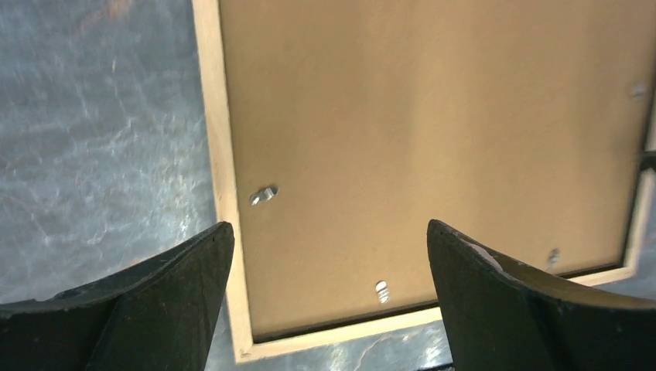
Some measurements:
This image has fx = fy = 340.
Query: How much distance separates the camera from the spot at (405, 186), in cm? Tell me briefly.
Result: 28.6 centimeters or so.
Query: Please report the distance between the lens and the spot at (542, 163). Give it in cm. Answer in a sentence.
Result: It's 31.8 centimeters away.
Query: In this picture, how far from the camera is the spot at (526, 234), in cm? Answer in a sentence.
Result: Its depth is about 33.3 centimeters.
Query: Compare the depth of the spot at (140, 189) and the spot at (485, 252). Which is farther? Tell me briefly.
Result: The spot at (140, 189), by depth.
